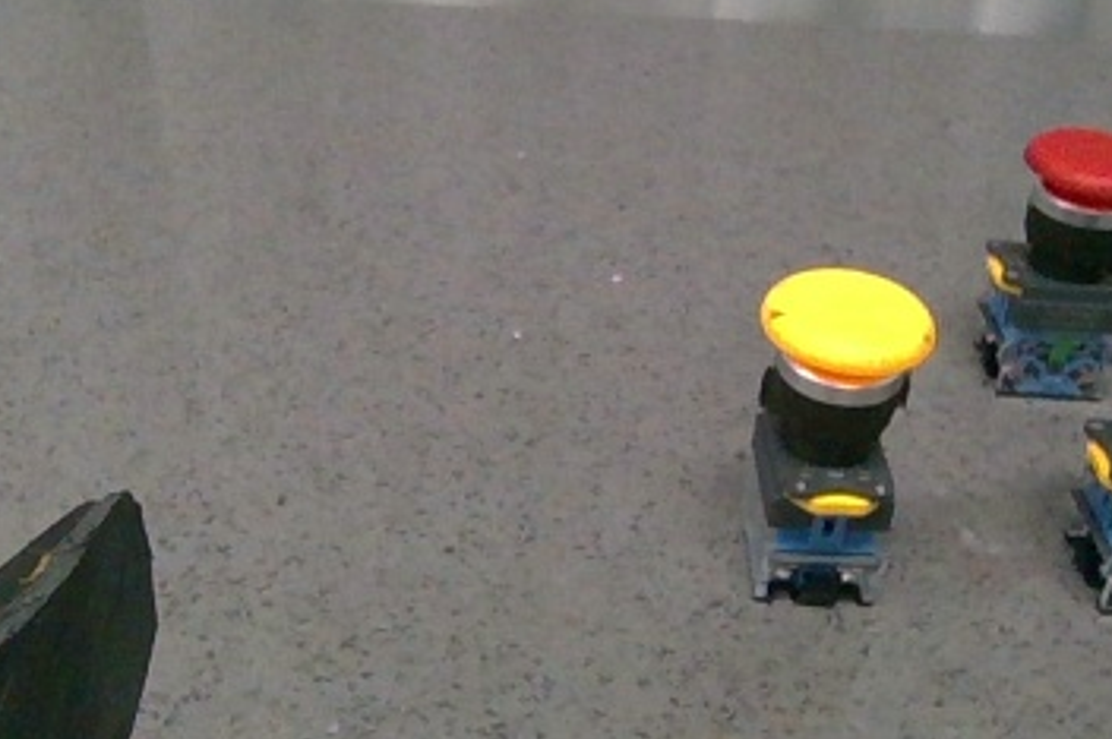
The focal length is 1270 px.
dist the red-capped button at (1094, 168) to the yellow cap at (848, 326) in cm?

12.0

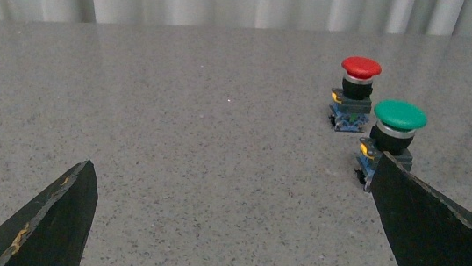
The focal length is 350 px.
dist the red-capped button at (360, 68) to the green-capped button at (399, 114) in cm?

8.4

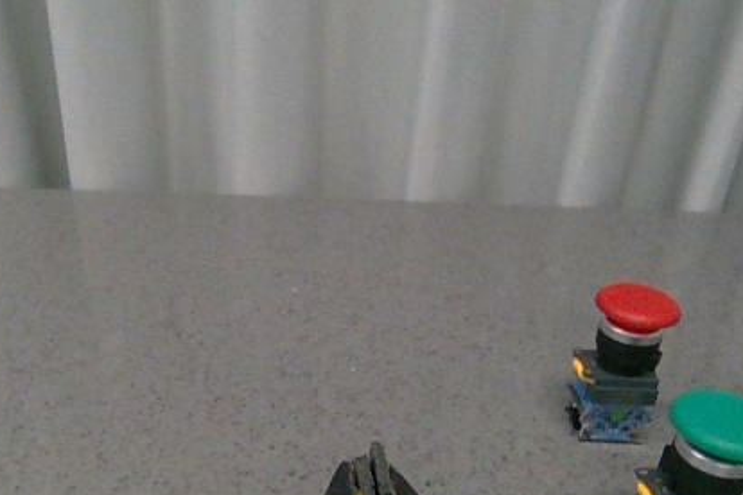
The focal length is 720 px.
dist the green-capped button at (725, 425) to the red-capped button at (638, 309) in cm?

8.7

